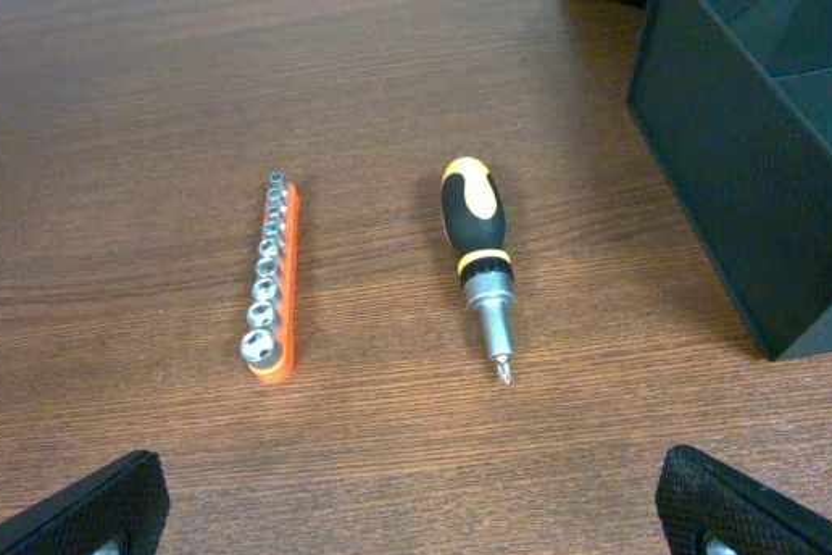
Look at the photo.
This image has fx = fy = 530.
How far must you still advance to be level with the yellow-and-black screwdriver at (473, 208)?
Answer: roughly 6.6 inches
From the wrist camera, does the yellow-and-black screwdriver at (473, 208) show up left or right of the gripper?
Answer: right
